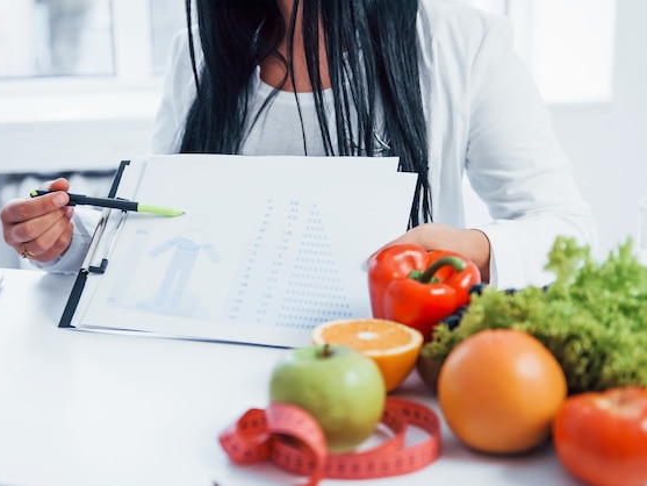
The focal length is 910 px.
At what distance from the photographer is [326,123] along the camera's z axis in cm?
138

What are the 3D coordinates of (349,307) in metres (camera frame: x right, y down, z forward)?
(0.03, 0.07, 0.99)

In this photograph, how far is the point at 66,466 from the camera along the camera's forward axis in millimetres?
738

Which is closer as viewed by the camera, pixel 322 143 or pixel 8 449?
pixel 8 449

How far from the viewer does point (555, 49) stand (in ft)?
8.02

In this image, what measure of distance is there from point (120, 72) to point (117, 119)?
413mm

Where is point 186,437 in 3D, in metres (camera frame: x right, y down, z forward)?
(-0.12, 0.16, 0.77)

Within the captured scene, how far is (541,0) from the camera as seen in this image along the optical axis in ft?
7.97

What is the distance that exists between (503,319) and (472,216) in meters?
1.65

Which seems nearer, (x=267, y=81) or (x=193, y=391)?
(x=193, y=391)

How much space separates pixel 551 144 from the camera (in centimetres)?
137

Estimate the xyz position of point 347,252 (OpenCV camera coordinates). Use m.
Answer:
(0.03, 0.01, 1.03)

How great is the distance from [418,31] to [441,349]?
752 millimetres

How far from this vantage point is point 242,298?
103cm

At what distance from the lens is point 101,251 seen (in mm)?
1114

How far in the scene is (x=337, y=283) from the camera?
39.9 inches

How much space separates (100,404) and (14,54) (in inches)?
80.4

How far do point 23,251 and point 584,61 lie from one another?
167cm

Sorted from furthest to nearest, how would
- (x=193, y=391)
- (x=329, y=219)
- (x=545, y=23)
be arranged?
(x=545, y=23) → (x=329, y=219) → (x=193, y=391)

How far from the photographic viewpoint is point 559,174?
1.35 m

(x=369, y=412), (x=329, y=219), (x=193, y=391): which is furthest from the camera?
(x=329, y=219)

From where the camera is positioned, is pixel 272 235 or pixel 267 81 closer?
pixel 272 235

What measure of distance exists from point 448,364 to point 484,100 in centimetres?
76
